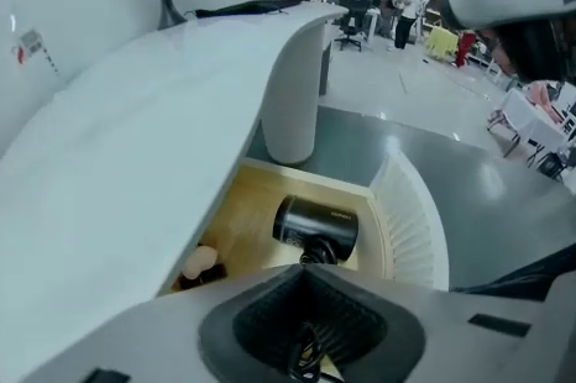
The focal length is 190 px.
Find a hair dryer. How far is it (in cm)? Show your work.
Pixel: (318, 221)
Edges: (274, 222), (355, 245)
Size in pixels = √((355 − 274)² + (245 − 222)²) = 84 px
Real size ≈ 11.4 cm
Distance from the camera = focal length × real size / size in pixels = 190 × 11.4 / 84 = 25.8 cm
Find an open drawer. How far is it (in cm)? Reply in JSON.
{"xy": [244, 211], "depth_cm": 31.4}
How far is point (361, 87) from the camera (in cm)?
218.3
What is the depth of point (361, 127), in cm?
130.0
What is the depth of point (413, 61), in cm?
301.4
